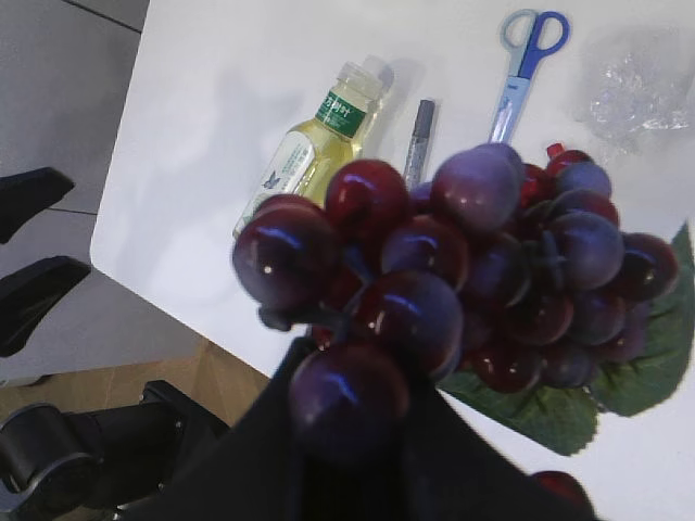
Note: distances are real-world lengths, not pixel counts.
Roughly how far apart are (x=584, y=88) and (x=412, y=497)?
40.9 centimetres

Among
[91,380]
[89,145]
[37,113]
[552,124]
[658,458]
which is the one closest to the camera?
[658,458]

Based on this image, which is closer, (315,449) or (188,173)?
(315,449)

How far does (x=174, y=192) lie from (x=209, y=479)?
26.33 inches

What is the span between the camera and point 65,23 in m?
1.006

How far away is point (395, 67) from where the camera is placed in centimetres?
50.8

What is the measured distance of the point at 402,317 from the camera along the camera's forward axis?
9.1 centimetres

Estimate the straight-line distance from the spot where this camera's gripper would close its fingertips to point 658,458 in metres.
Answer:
0.339

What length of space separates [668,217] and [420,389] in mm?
347

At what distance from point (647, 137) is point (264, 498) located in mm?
400

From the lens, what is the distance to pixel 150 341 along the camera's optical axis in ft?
5.104

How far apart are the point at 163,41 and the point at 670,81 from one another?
0.616 m

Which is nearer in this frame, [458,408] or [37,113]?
[458,408]

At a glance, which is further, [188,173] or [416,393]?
[188,173]

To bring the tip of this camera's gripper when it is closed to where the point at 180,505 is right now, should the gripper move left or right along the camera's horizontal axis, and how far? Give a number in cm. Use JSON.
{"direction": "left", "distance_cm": 1.8}

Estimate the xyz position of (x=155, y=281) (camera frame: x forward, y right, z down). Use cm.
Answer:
(70.4, -25.5, 5.5)

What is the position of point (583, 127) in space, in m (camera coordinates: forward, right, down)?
(0.406, 0.177, -0.085)

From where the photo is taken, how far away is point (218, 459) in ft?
0.238

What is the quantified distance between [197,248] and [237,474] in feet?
2.028

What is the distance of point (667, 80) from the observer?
376 mm

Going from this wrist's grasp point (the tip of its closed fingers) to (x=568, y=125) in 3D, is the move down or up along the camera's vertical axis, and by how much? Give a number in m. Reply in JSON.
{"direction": "up", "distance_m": 0.114}

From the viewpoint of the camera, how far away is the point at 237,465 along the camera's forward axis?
7.1 centimetres

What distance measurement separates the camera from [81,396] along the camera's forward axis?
227.1cm

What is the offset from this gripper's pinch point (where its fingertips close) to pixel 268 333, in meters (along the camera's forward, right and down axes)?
(0.456, -0.086, 0.076)

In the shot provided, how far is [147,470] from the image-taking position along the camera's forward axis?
0.541 meters

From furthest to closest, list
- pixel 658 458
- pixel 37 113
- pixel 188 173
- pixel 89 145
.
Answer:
pixel 89 145, pixel 37 113, pixel 188 173, pixel 658 458

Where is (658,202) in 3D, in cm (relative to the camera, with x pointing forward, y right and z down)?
(37.3, 21.5, -2.6)
